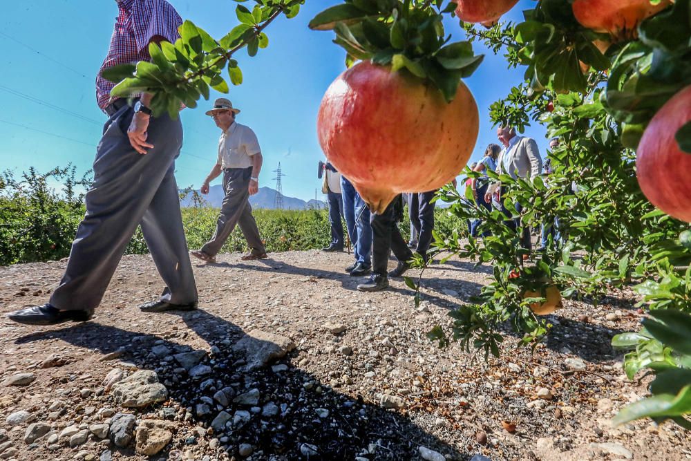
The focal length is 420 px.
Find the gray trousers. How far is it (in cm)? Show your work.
Pixel: (124, 211)
Edges: (97, 305), (153, 119)
Size in pixels = sqrt((153 - 97)^2 + (305 - 119)^2) = 194 px
Actual size ≈ 86.7 cm
Distance from the camera = focal length * actual size / size in pixels = 420 * 86.7 / 194 = 187.7 cm
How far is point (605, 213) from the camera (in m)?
1.234
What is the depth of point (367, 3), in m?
0.665
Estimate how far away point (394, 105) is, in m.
0.606
